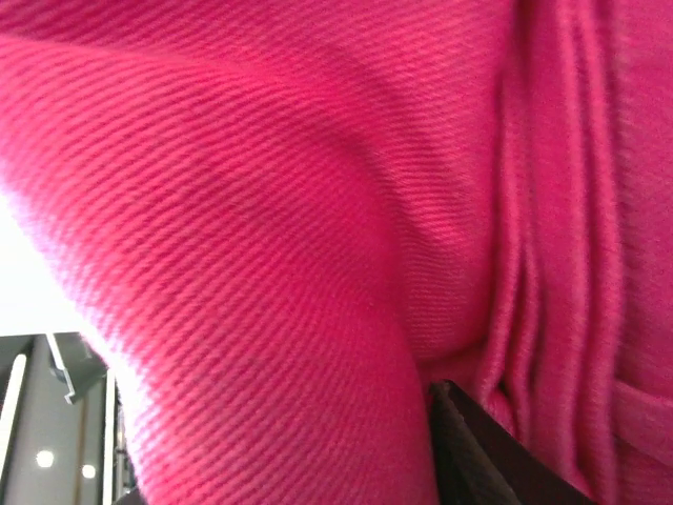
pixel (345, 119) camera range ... 7.3 cm
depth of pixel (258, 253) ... 6.4 cm
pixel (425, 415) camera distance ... 8.3 cm
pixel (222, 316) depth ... 6.1 cm
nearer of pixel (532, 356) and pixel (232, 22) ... pixel (232, 22)
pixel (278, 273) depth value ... 6.5 cm
